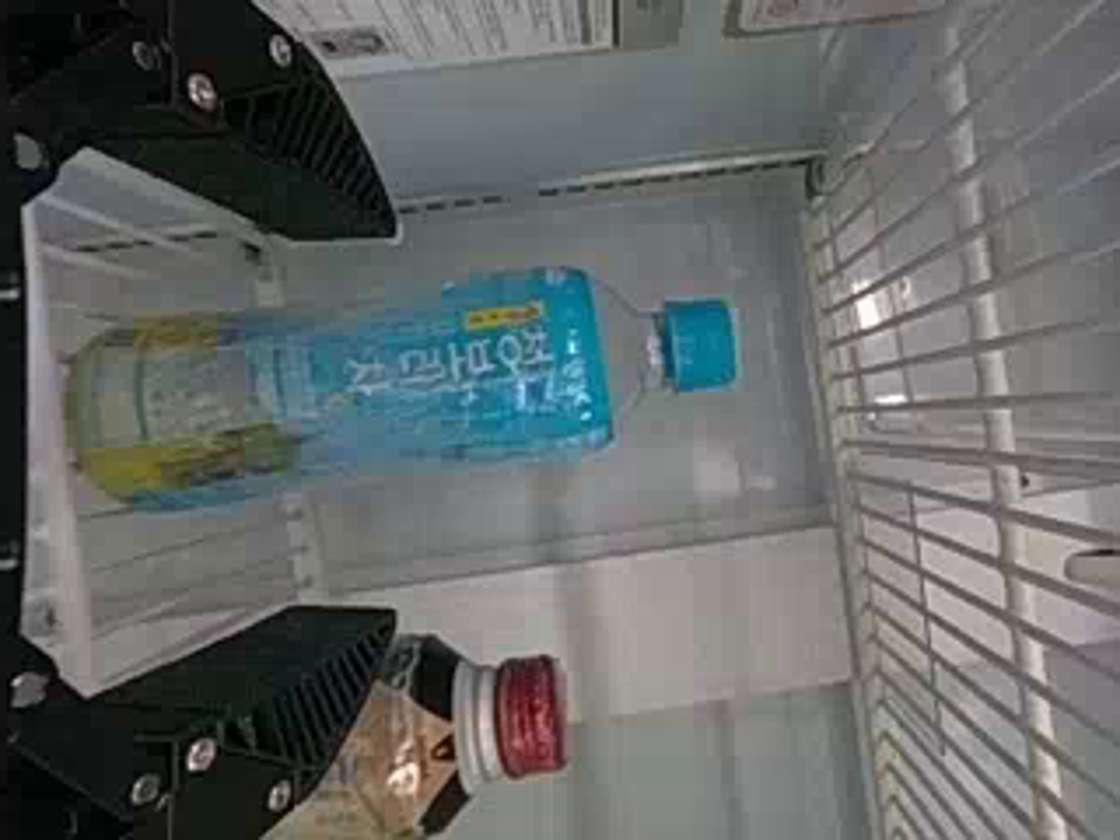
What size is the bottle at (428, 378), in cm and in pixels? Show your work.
True span ≈ 20.0 cm
Opposite edges: (70, 426), (733, 339)
Apparent span = √((733 - 70)² + (426 - 339)²) = 669 px
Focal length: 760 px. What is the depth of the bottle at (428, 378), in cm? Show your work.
Depth = focal length · true span / apparent span = 760 · 20.0 / 669 = 22.7 cm
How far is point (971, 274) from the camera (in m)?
0.232
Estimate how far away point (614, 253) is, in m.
0.400
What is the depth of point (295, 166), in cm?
13.9
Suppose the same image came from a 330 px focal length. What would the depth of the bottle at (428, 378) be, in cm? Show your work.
Depth = focal length · true span / apparent span = 330 · 20.0 / 669 = 9.9 cm
